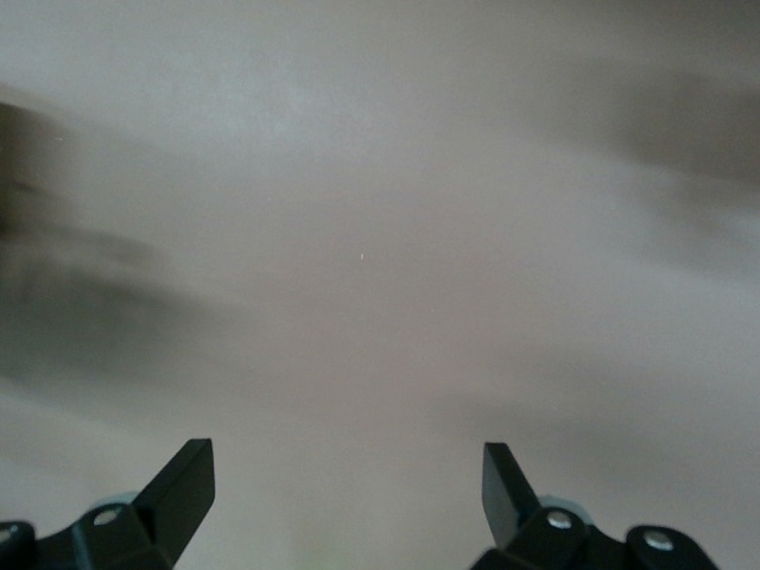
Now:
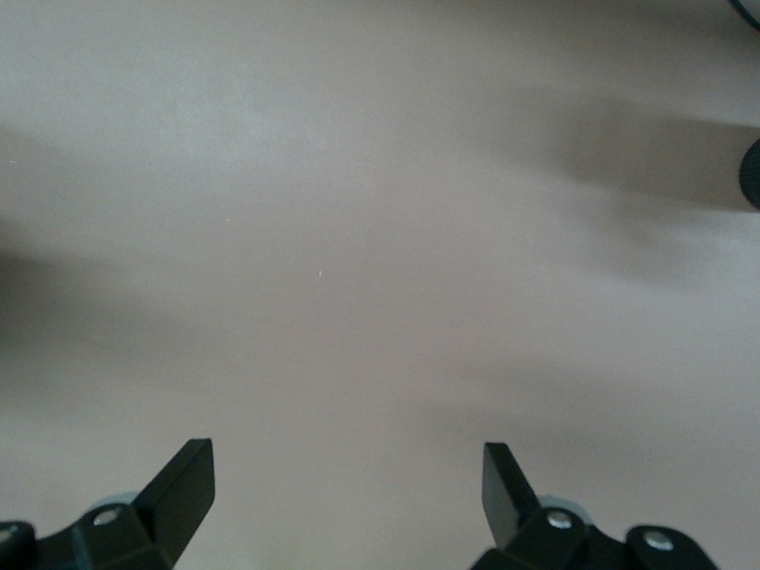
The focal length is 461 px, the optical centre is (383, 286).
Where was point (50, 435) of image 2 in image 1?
[93, 409]
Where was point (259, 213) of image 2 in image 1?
[301, 192]
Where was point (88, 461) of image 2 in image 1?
[129, 436]
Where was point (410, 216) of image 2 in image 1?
[457, 198]
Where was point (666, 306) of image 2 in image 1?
[732, 299]
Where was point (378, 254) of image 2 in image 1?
[422, 237]
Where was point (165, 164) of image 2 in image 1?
[207, 141]
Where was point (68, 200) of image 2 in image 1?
[111, 177]
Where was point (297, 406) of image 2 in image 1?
[335, 391]
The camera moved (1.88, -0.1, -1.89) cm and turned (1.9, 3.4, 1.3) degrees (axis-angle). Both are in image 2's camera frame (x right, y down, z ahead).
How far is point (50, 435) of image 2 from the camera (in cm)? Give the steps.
Same point in image 1: (93, 409)
Lens distortion: small
Corrected for the turn = (93, 409) rotated by (-1.9, -3.4, -1.3) degrees = (53, 438)
Disparity in x = 53 − 50 = 3 px, too small to triangulate
Depth by eye ≈ 61.4 cm
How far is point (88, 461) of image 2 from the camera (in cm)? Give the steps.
Same point in image 1: (129, 436)
Lens distortion: small
Corrected for the turn = (129, 436) rotated by (-1.9, -3.4, -1.3) degrees = (93, 465)
Disparity in x = 93 − 88 = 5 px, too small to triangulate
Depth by eye ≈ 61.7 cm
